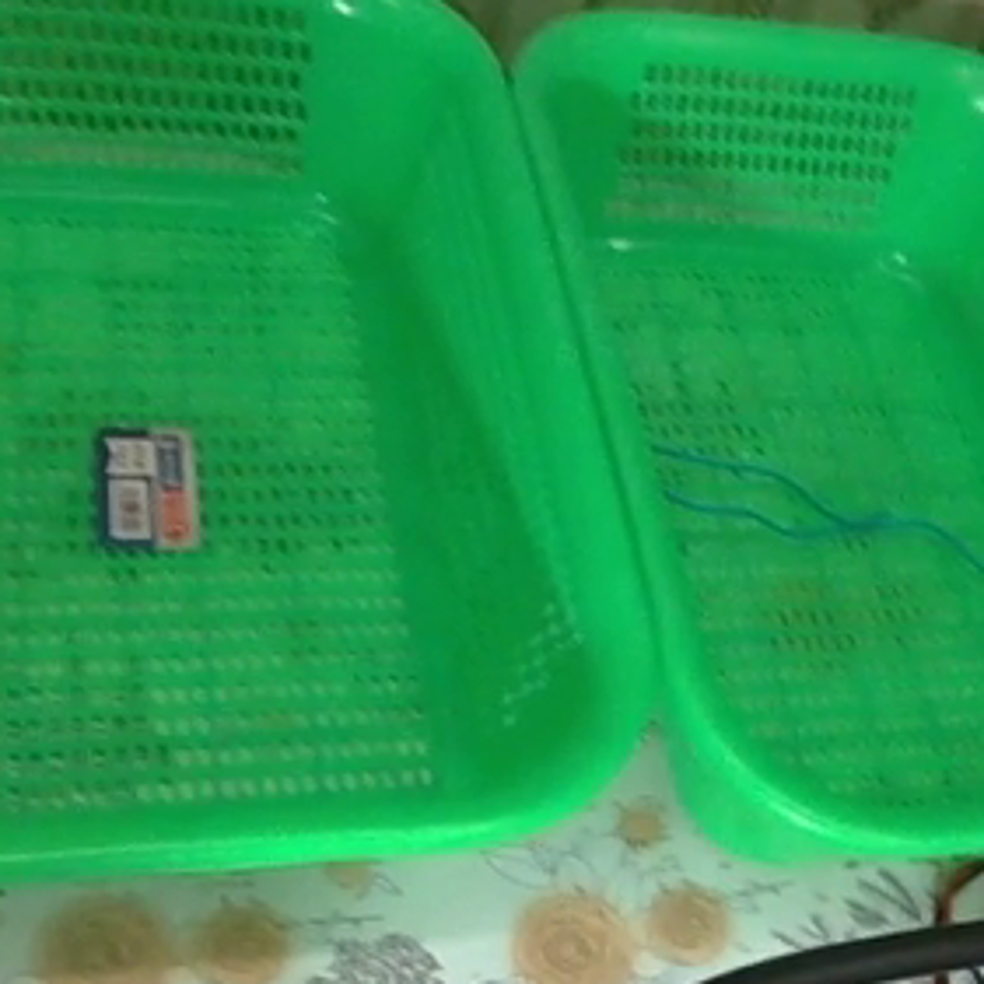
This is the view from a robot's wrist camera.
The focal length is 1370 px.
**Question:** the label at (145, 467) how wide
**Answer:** Maybe 1.4 in.

